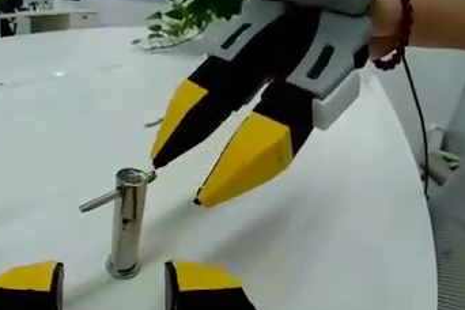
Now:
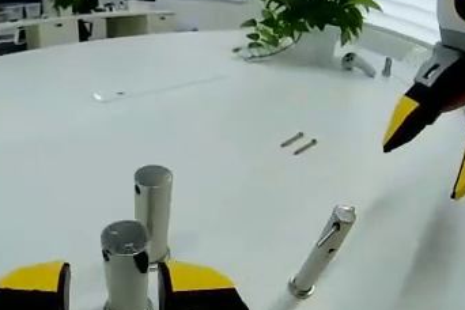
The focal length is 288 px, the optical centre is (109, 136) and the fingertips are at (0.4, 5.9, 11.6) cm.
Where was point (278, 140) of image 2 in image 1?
[145, 121]
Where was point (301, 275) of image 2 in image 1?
[113, 252]
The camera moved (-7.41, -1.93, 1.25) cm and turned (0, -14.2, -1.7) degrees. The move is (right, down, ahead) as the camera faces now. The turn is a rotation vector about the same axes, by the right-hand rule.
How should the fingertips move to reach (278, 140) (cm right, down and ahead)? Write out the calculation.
Match in image 1: (145, 121)
Lens distortion: too large to triangulate
Estimated depth ≈ 29.3 cm
Right of the camera ≈ 19.5 cm
Down from the camera ≈ 0.5 cm
Offset = (right, down, depth) − fingertips = (19.5, 0.5, 29.3) − (0.4, 5.9, 11.6) = (19.1, -5.4, 17.7) cm
Between the fingers? no
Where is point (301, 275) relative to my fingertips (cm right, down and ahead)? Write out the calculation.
Match in image 1: (113, 252)
Lens distortion: too large to triangulate
Estimated depth ≈ 12.3 cm
Right of the camera ≈ 10.9 cm
Down from the camera ≈ 7.9 cm
Offset = (right, down, depth) − fingertips = (10.9, 7.9, 12.3) − (0.4, 5.9, 11.6) = (10.5, 2.0, 0.7) cm
Between the fingers? no
